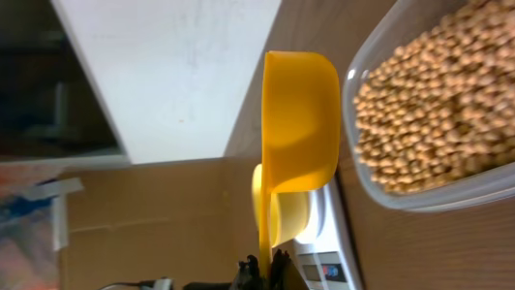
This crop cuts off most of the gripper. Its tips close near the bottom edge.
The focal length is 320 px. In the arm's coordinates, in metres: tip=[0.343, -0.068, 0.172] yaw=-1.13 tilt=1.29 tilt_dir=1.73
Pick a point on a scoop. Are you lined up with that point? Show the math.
Scoop: pixel (301, 97)
Spot straight below the gripper: right of the picture
Error right in the picture ≈ -0.017 m
Error up in the picture ≈ 0.058 m
Picture right, in the arm's axes = (cos(yaw), sin(yaw)) = (cos(-1.13), sin(-1.13)) = (0.427, -0.904)
Picture up, in the arm's axes = (-sin(yaw), cos(yaw)) = (0.904, 0.427)
Move = error right * picture right + error up * picture up = -0.017 * (0.427, -0.904) + 0.058 * (0.904, 0.427) = (0.045, 0.040) m
New position = tip + move = (0.343, -0.068) + (0.045, 0.040) = (0.388, -0.028) m
Length of the move = sqrt(0.045^2 + 0.040^2) = 0.060 m
Lined up (within 0.02 m)? 0.060 >= 0.02, so no
